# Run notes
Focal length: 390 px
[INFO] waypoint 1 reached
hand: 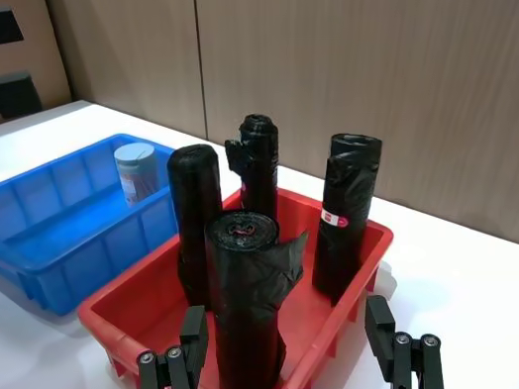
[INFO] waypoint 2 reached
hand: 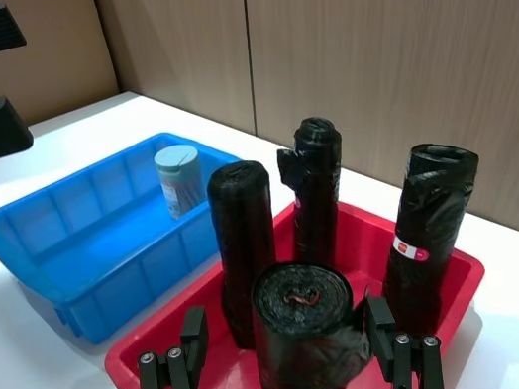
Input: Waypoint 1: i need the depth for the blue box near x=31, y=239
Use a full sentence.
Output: The blue box near x=31, y=239 appears at a camera distance of 18.9 in.
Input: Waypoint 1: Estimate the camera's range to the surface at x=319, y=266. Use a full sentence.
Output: Seen from the camera, the surface at x=319, y=266 lies at a depth of 15.3 in.
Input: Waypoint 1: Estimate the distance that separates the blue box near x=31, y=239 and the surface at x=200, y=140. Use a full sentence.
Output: As the crow flies, the blue box near x=31, y=239 to the surface at x=200, y=140 is 12.9 in.
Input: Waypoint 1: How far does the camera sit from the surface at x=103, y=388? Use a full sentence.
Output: In camera coordinates, the surface at x=103, y=388 has a depth of 12.8 in.
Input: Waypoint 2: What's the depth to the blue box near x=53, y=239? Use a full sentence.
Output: The distance from the camera to the blue box near x=53, y=239 is 17.7 in.
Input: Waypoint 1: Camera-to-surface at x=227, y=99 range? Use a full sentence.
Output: The distance from the camera to the surface at x=227, y=99 is 25.4 in.
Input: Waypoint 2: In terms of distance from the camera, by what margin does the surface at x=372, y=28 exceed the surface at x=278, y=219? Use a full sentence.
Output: The additional distance from the camera to the surface at x=372, y=28, beyond the surface at x=278, y=219, is 2.6 in.
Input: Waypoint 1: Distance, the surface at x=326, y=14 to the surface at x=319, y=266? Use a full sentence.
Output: The Euclidean distance from the surface at x=326, y=14 to the surface at x=319, y=266 measures 12.4 in.
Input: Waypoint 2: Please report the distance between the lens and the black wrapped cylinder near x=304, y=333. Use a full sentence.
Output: Along the camera's viewing axis, the black wrapped cylinder near x=304, y=333 is 6.2 in out.
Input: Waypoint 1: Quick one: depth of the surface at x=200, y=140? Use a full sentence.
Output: Seen from the camera, the surface at x=200, y=140 lies at a depth of 28.3 in.
